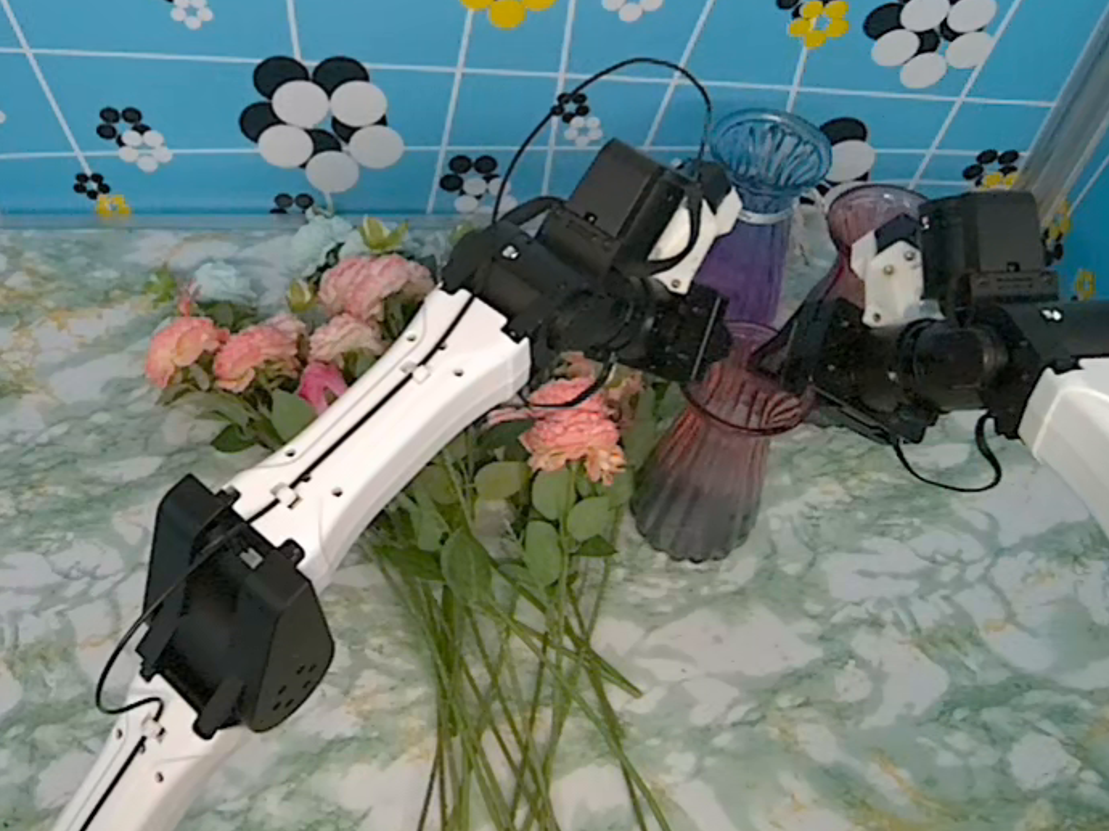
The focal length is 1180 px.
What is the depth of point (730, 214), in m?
0.815
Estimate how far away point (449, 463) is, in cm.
96.5
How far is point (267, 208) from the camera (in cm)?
125.8
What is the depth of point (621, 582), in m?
0.974
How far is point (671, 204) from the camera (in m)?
0.710
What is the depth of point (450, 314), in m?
0.648
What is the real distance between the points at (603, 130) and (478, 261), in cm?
57.5
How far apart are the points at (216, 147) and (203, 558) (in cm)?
64.1
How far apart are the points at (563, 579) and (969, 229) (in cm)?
40.1
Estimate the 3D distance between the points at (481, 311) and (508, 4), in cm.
51.2
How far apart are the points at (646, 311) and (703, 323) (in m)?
0.042
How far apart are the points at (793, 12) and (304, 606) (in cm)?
78.0
